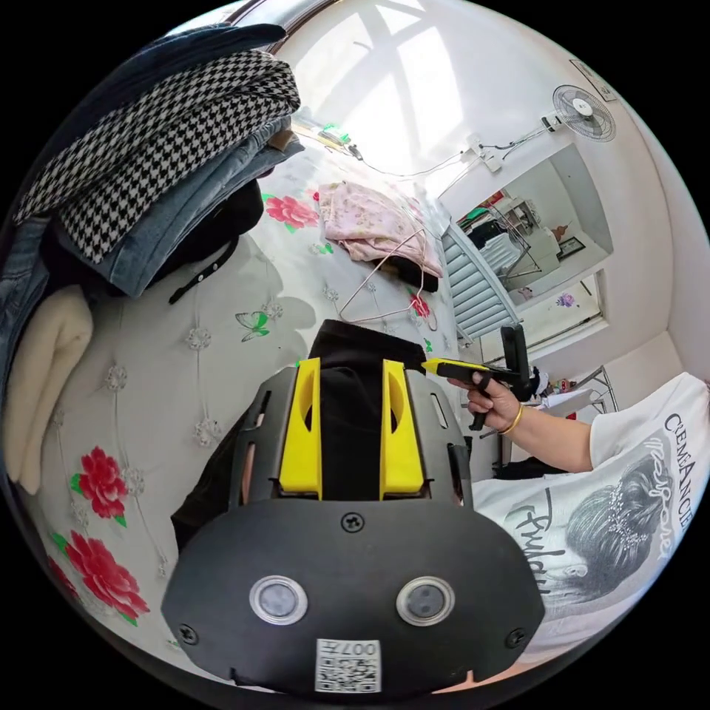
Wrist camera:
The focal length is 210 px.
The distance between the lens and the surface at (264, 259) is 31.2 cm.
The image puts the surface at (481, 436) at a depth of 211.5 cm.
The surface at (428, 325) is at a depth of 51.7 cm.
